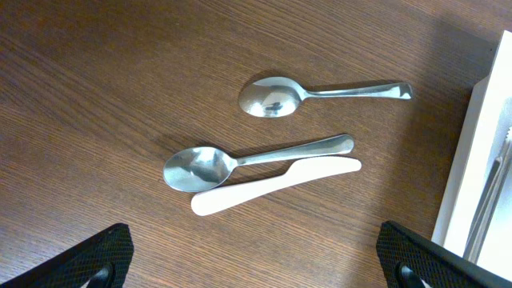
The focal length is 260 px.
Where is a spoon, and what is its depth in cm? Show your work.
Pixel: (270, 98)
Edge pixels: (239, 97), (410, 97)
Apparent size = 410 − 239 = 171 px
Physical size ≈ 19.0 cm
Distance = focal length × physical size ÷ apparent size = 260 × 19.0 ÷ 171 = 28.9 cm
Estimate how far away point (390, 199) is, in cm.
27.2
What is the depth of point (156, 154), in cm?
25.6
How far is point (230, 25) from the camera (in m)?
0.280
